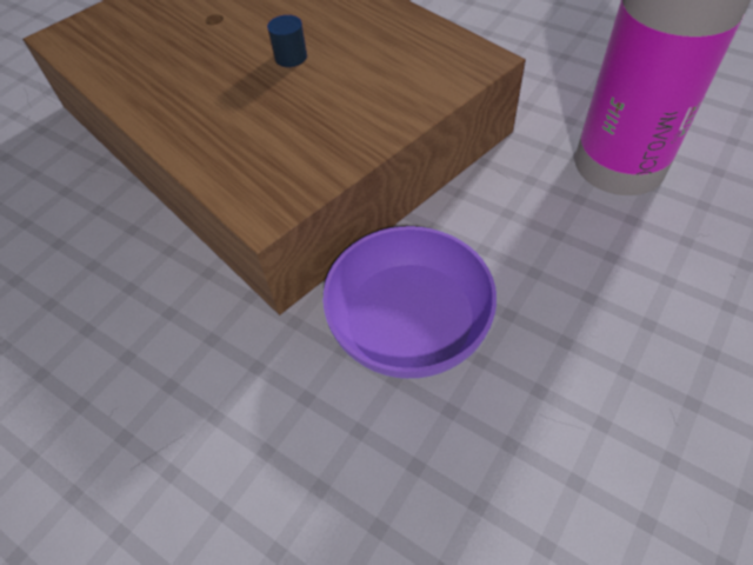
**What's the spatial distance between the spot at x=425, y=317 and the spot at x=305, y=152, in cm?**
9

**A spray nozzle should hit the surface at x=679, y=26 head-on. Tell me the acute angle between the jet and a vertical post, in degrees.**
90

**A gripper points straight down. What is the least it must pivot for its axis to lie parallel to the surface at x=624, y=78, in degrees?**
0

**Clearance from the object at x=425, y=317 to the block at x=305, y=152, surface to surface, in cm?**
1

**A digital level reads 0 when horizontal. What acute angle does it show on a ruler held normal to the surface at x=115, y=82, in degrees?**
90

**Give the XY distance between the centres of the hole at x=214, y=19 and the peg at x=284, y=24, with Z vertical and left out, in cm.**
6

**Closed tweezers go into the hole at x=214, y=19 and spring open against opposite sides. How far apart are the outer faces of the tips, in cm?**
1

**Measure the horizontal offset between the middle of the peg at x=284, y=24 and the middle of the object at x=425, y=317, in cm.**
15

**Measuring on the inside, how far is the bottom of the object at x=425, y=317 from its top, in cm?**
2

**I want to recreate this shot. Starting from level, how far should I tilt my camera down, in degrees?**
55

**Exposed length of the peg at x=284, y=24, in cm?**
2

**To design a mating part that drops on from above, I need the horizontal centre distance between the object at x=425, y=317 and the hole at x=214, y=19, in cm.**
20

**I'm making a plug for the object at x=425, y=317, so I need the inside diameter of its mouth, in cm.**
7

